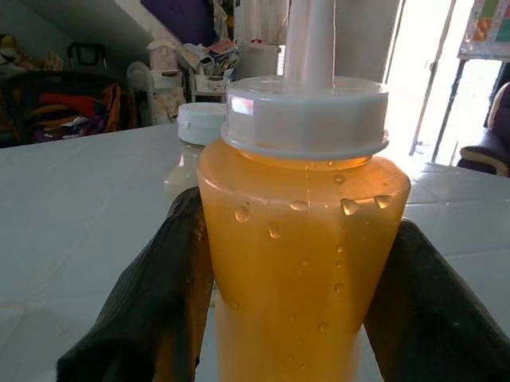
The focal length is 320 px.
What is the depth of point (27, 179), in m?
0.40
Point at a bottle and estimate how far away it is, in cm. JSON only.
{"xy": [304, 208], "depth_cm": 5.8}
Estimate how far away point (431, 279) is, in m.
0.06
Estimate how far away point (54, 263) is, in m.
0.25
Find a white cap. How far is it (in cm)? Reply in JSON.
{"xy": [201, 119], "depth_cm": 16.5}
